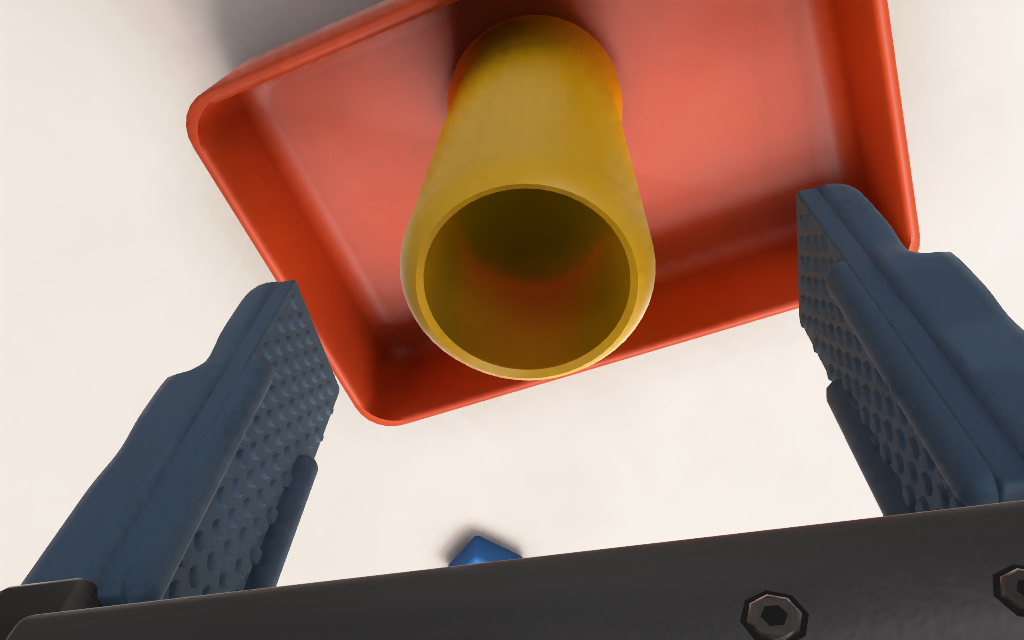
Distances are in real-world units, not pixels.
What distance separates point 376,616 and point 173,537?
0.044 meters

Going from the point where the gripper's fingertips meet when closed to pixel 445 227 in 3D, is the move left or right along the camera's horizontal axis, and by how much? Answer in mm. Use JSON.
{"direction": "left", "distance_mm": 20}

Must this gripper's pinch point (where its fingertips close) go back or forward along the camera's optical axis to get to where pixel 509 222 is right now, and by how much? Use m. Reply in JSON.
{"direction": "forward", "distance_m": 0.026}

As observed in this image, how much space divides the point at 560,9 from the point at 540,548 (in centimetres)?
19.1

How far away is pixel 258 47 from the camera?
0.654 feet

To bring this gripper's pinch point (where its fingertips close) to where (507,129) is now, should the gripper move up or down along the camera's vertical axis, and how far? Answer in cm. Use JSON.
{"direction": "up", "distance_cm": 2.6}

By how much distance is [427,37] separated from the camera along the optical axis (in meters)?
0.193

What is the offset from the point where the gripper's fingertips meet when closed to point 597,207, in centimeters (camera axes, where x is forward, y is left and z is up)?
(-4.2, -0.5, 1.2)

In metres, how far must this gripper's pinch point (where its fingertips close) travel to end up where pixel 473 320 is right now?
0.021

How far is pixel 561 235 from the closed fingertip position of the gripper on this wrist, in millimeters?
24

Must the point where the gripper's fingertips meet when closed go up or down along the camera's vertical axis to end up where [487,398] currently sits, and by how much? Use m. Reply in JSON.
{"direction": "down", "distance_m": 0.026}

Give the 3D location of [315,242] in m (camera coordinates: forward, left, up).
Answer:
(0.217, 0.055, 0.022)

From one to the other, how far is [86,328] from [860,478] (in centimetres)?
26.1

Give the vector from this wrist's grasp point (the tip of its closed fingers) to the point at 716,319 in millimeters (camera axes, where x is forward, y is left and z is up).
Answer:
(45, -45, -4)

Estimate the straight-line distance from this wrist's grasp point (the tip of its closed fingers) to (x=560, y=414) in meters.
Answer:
0.111

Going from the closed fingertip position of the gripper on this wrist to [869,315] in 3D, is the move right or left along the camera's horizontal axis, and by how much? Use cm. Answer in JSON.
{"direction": "right", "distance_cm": 4.1}

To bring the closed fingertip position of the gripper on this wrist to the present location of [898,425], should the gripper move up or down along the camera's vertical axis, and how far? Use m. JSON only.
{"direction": "down", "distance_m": 0.018}

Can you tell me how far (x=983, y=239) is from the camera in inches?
8.64

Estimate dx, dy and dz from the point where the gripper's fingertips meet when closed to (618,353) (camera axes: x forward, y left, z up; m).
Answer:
(0.050, -0.021, -0.013)

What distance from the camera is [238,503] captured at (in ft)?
0.389
